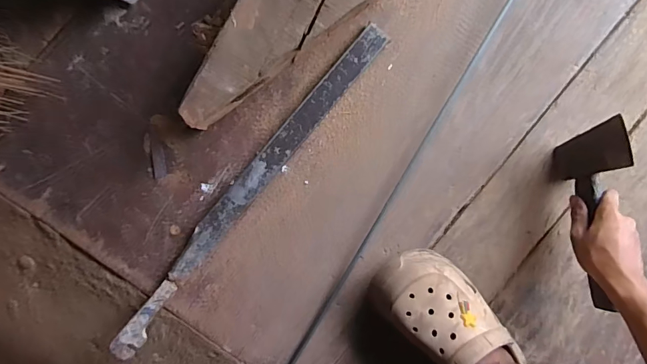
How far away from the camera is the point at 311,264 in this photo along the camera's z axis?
564 mm

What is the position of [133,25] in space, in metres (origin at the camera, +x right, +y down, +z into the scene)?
(-0.231, -0.194, 0.526)

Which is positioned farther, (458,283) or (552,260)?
(552,260)

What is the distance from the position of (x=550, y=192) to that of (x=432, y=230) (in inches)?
7.50

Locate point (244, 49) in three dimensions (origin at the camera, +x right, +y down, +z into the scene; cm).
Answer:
(-8.6, -14.7, 46.2)

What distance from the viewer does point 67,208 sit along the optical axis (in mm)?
543

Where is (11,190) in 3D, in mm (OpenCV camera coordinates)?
(-379, 11, 535)

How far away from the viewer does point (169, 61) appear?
53.1cm

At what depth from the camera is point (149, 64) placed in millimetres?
530

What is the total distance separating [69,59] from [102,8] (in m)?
0.074

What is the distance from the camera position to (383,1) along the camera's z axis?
53.9 centimetres

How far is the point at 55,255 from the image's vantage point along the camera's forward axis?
1.840ft

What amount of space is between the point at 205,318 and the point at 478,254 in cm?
39.4

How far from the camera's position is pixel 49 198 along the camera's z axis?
0.541 meters

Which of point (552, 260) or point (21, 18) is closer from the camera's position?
point (21, 18)

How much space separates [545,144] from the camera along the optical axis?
56.0 centimetres

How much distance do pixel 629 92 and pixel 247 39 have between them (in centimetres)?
55.3

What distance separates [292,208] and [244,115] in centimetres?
13.9

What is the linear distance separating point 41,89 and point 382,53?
16.64 inches

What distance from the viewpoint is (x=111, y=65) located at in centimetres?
52.9
